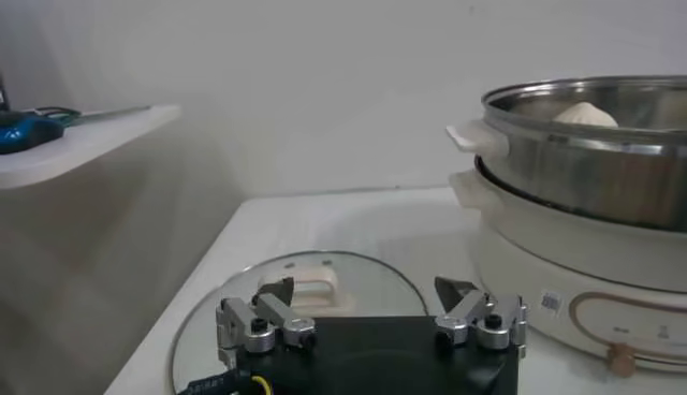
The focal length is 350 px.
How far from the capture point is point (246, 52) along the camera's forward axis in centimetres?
62.0

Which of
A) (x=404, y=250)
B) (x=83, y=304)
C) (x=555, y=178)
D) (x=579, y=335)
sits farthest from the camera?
(x=83, y=304)

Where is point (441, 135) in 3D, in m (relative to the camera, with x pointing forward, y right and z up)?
(0.675, 0.182, 0.124)

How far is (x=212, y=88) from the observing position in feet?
2.132

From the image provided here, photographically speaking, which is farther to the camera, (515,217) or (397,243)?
(397,243)

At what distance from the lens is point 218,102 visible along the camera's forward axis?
66.2 cm

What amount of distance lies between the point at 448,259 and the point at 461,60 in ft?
1.160

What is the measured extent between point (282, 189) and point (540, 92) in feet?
1.612

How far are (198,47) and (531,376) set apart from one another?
0.680 m

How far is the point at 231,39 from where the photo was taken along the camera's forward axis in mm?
611

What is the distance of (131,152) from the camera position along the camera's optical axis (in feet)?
2.332

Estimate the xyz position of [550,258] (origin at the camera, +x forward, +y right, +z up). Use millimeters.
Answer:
(317, 184, -52)

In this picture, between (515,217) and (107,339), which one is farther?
(107,339)

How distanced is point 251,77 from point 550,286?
22.34 inches

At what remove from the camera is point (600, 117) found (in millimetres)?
405

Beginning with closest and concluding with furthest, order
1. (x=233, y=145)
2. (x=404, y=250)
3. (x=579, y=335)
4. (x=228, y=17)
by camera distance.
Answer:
(x=579, y=335), (x=404, y=250), (x=228, y=17), (x=233, y=145)

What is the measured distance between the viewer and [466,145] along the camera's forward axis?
0.338 metres

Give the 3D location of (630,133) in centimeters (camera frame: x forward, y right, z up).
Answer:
(24.1, 19.6, 4.6)

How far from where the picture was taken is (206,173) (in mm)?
726

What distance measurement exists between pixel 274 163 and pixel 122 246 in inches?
16.83

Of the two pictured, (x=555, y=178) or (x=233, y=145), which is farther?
(x=233, y=145)

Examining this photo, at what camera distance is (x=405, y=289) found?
0.439m

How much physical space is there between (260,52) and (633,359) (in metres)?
0.647
